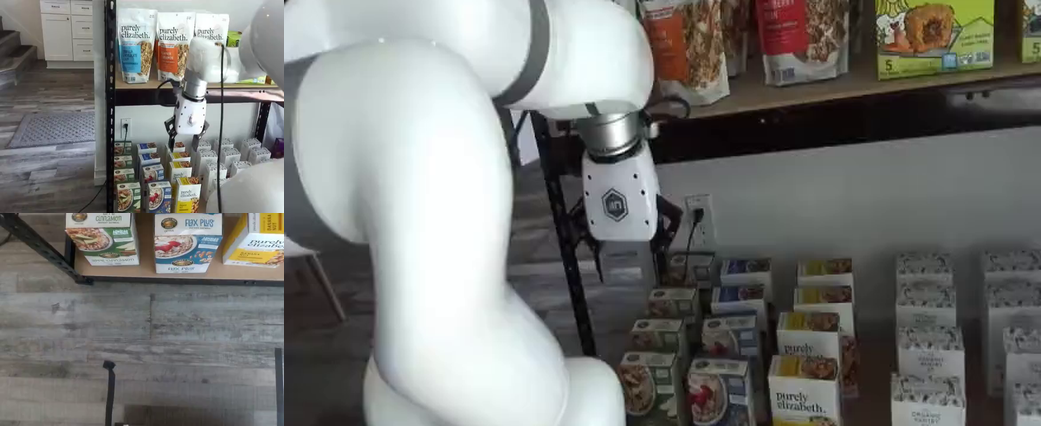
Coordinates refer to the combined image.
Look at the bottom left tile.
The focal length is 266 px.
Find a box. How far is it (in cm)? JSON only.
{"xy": [188, 241], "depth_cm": 51.7}
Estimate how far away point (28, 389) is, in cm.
77.9
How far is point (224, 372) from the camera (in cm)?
74.0
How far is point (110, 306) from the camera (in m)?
0.779
